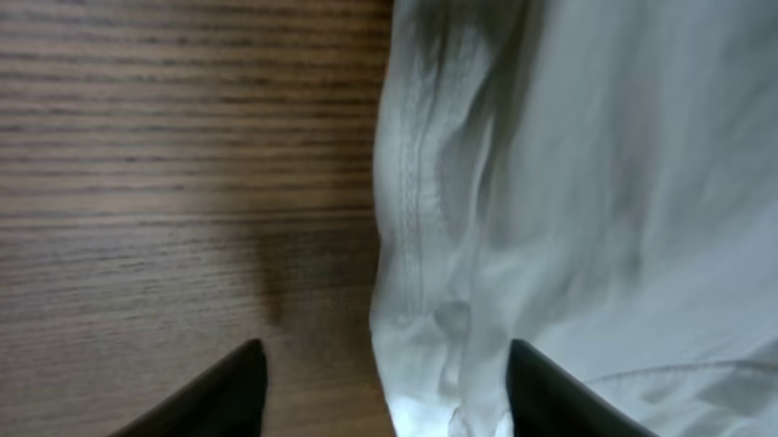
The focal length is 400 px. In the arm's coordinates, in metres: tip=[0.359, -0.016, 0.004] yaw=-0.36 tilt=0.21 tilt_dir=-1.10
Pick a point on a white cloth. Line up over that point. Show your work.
White cloth: at (576, 141)
Spot straight below the gripper: (379, 325)
Gap right in the image ~ 0.041 m
Gap up in the image ~ 0.049 m
Image right, in the arm's axes = (cos(yaw), sin(yaw)) = (cos(-0.36), sin(-0.36)) = (0.936, -0.352)
Image up, in the arm's axes = (-sin(yaw), cos(yaw)) = (0.352, 0.936)
Move = gap right * image right + gap up * image up = 0.041 * (0.936, -0.352) + 0.049 * (0.352, 0.936) = (0.056, 0.031) m
Target = tip + move = (0.359, -0.016) + (0.056, 0.031) = (0.415, 0.015) m
Length of the move = sqrt(0.056**2 + 0.031**2) = 0.064 m
Lined up already (within 0.02 m)? 0.064 >= 0.02, so no
